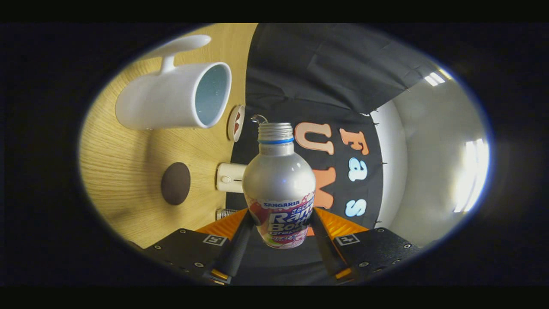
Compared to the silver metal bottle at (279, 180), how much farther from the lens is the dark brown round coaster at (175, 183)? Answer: About 12.3 centimeters.
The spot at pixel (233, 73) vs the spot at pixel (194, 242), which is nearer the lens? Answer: The spot at pixel (194, 242).
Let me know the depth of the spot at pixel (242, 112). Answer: About 67.7 centimeters.
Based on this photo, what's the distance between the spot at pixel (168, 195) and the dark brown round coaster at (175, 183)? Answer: About 3.5 centimeters.
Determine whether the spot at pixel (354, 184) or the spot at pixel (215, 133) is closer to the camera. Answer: The spot at pixel (215, 133).
